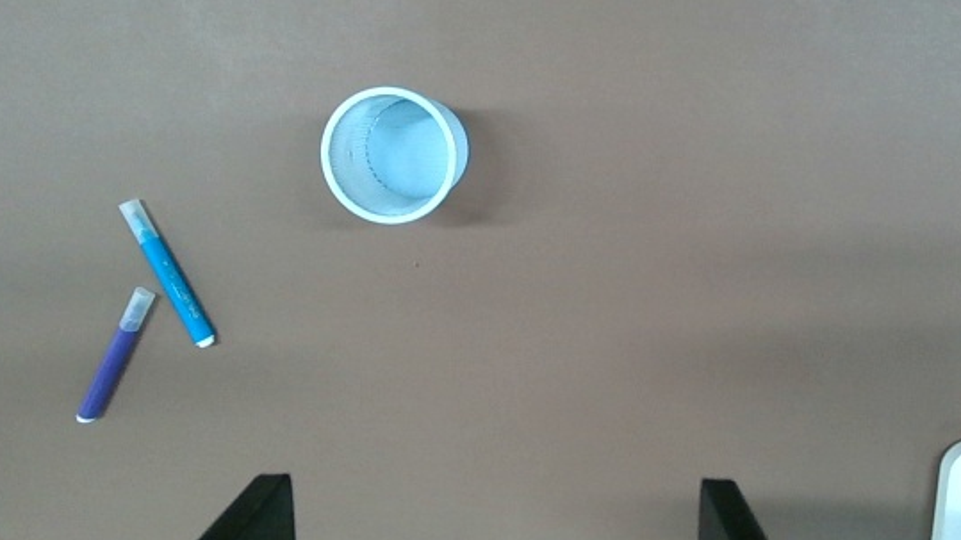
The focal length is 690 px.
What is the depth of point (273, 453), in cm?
60.2
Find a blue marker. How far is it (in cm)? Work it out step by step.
Location: (156, 250)
Endpoints: (128, 202), (209, 345)
Span in pixels = √((209 - 128)² + (345 - 202)²) = 164 px
True span ≈ 13.3 cm
Depth = focal length × true span / span in pixels = 690 × 13.3 / 164 = 56.0 cm
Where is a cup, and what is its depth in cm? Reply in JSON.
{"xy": [393, 145], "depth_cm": 54.5}
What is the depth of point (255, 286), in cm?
57.4
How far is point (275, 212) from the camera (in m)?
0.562
